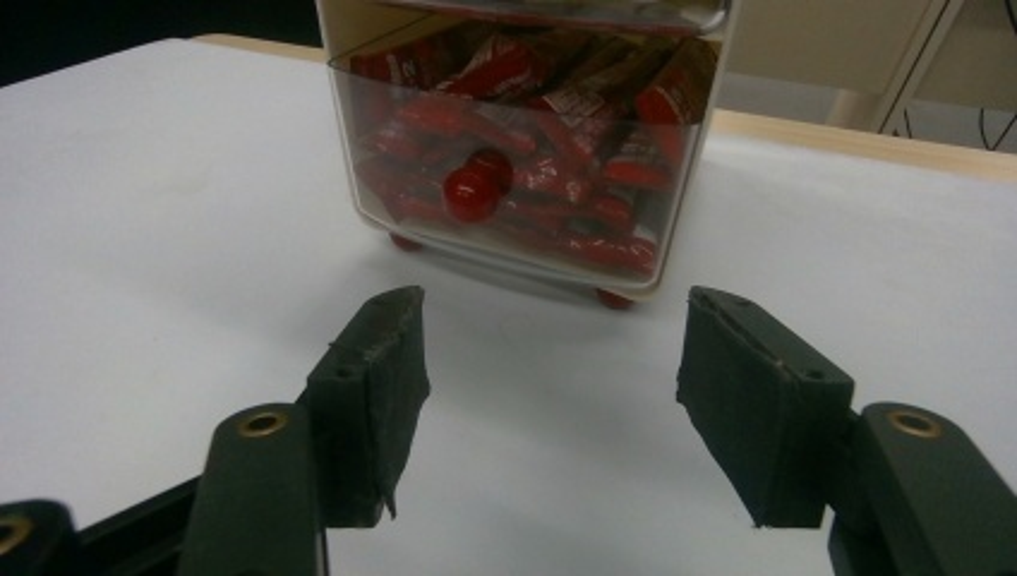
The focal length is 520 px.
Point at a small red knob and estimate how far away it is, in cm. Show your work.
Pixel: (476, 188)
Endpoints: (444, 194), (500, 194)
Apparent span = 500 - 444 = 56 px
Real span ≈ 1.7 cm
Depth = focal length * real span / apparent span = 520 * 1.7 / 56 = 15.8 cm
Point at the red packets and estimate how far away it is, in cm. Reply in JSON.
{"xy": [507, 73], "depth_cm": 17.1}
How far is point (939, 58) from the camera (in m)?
1.22
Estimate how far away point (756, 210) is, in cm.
25.8
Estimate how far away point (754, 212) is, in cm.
25.7
